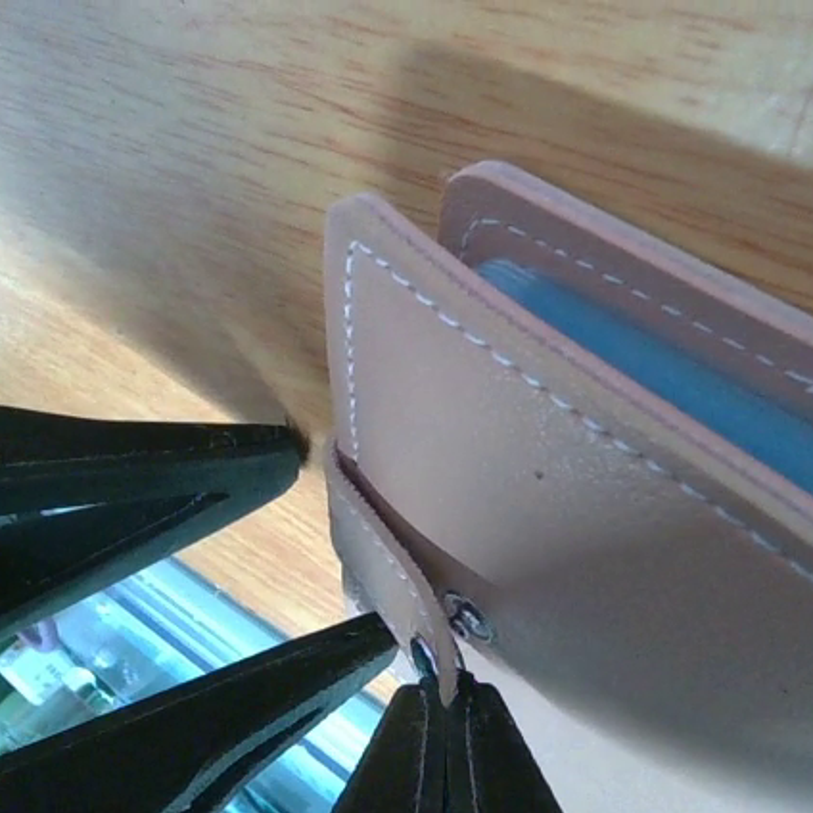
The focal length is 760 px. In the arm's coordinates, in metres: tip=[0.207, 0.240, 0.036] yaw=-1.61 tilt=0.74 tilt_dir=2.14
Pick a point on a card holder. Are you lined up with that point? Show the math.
Card holder: pixel (750, 689)
Spot straight below the gripper: (489, 666)
Error right in the picture ≈ 0.027 m
Error up in the picture ≈ 0.031 m (measured in the arm's xy plane; from this camera angle, the point appears below the landing spot)
Picture right, in the arm's axes = (cos(yaw), sin(yaw)) = (cos(-1.61), sin(-1.61)) = (-0.039, -0.999)
Picture up, in the arm's axes = (-sin(yaw), cos(yaw)) = (0.999, -0.039)
Move = error right * picture right + error up * picture up = 0.027 * (-0.039, -0.999) + 0.031 * (0.999, -0.039) = (0.030, -0.028) m
Goal = tip + move = (0.207, 0.240) + (0.030, -0.028) = (0.237, 0.212) m
Distance to move = sqrt(0.030^2 + (-0.028)^2) = 0.041 m
Lined up (within 0.02 m)? 0.041 >= 0.02, so no
